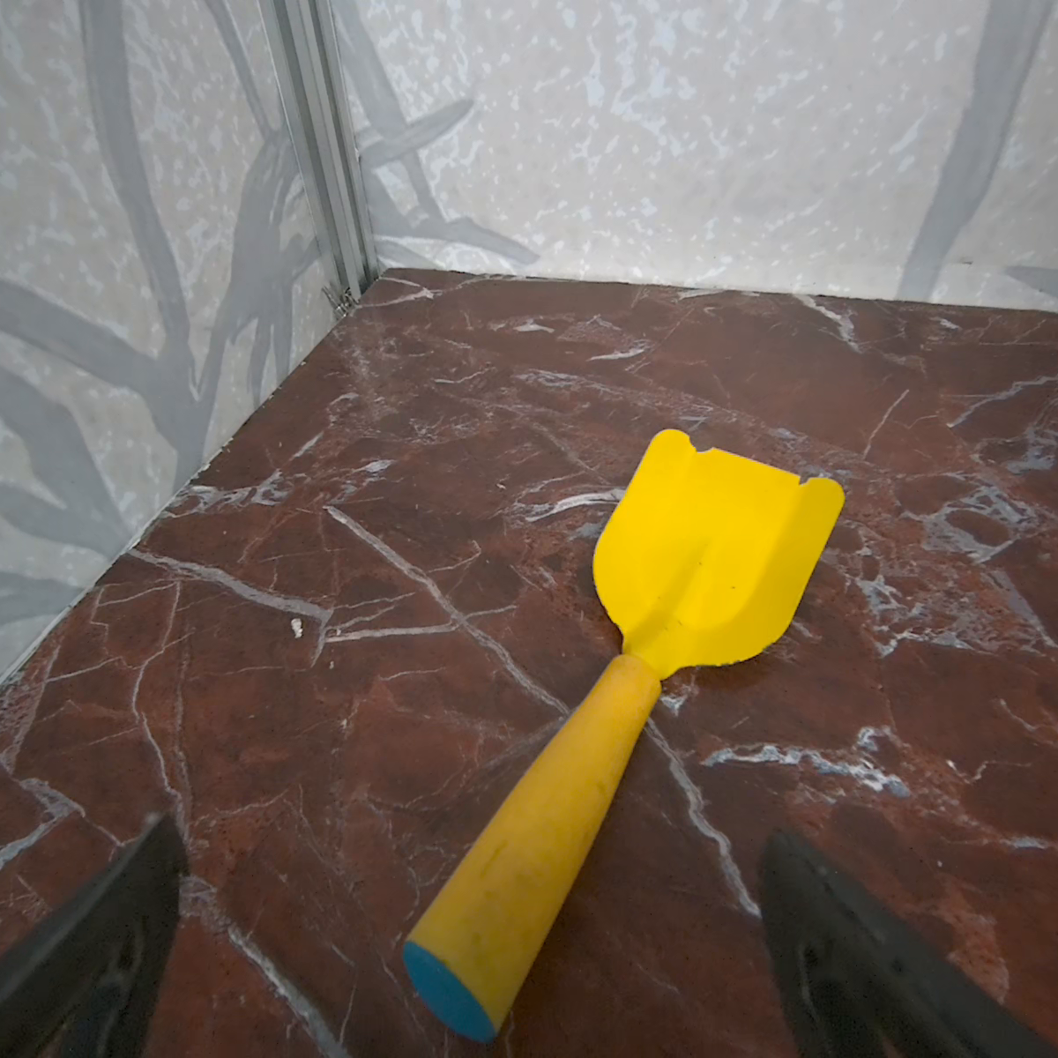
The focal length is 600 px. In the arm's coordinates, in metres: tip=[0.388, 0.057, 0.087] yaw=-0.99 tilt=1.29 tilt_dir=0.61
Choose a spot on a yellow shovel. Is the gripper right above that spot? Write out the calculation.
Yellow shovel: at (715, 549)
Going straight down, the gripper lands at: (485, 955)
Gap right in the picture ≈ 0.087 m
Gap up in the picture ≈ 0.116 m
Picture right, in the arm's axes = (cos(yaw), sin(yaw)) = (cos(-0.99), sin(-0.99)) = (0.549, -0.836)
Picture up, in the arm's axes = (-sin(yaw), cos(yaw)) = (0.836, 0.549)
Move = gap right · picture right + gap up · picture up = 0.087 · (0.549, -0.836) + 0.116 · (0.836, 0.549) = (0.145, -0.009) m
Target = tip + move = (0.388, 0.057) + (0.145, -0.009) = (0.533, 0.048) m
Distance to move = √(0.145² + (-0.009)²) = 0.145 m
Lined up (within 0.02 m)? 0.145 ≥ 0.02, so no
